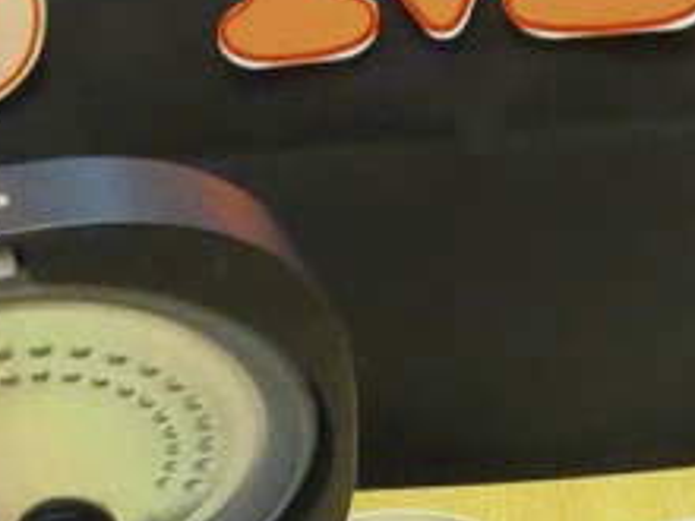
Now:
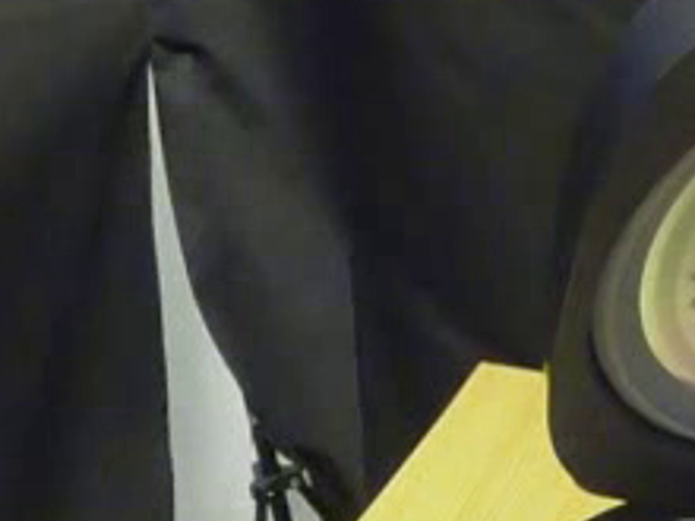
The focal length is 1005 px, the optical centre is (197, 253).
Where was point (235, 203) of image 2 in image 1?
out of view
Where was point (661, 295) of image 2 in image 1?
out of view
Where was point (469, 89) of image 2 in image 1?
out of view
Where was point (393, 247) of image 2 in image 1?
out of view
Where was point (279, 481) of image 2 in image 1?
out of view
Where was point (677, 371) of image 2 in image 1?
out of view
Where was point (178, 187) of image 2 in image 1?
out of view
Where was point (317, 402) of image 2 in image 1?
out of view
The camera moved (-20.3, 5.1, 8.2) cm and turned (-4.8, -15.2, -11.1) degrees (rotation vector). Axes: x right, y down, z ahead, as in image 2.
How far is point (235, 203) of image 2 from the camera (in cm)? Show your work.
Match in image 1: out of view, so can't triangulate
Depth by eye ≈ 106.9 cm
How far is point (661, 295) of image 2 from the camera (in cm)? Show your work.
Match in image 1: out of view, so can't triangulate
Depth by eye ≈ 30.6 cm
